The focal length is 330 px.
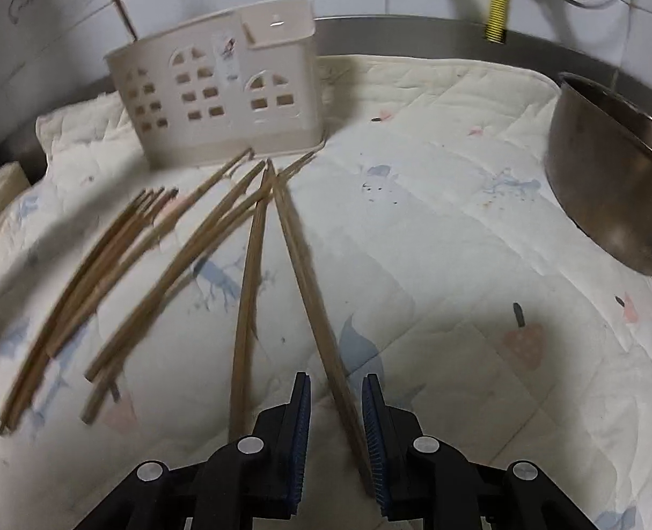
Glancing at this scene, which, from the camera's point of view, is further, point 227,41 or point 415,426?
point 227,41

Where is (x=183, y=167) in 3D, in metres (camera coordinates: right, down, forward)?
(-0.143, -0.101, 0.302)

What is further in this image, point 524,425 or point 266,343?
point 266,343

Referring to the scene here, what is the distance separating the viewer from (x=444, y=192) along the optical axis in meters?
0.230

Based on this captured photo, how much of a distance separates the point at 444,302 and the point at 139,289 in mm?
190

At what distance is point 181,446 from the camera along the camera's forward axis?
12.5cm

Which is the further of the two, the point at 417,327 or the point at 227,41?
the point at 227,41

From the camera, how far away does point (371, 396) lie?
10.1 cm

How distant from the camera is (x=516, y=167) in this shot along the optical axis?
0.251 metres

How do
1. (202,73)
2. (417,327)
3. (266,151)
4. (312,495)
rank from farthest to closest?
1. (266,151)
2. (202,73)
3. (417,327)
4. (312,495)

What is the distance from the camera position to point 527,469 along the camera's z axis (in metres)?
0.057

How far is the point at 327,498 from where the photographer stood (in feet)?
0.351

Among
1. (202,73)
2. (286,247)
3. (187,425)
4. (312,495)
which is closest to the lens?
(312,495)

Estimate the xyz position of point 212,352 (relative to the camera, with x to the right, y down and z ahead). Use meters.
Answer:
(-0.059, 0.044, 0.159)

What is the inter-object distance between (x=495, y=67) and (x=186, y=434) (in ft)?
1.405

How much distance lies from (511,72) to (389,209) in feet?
0.847

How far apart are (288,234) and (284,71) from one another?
0.140 meters

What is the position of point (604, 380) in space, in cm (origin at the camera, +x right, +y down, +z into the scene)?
(14.7, 5.5, 11.9)

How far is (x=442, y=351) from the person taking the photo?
0.477 feet

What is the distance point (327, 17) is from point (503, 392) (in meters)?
0.388

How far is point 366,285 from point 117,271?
0.174m

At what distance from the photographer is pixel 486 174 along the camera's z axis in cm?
24.4

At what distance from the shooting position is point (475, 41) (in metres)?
0.280
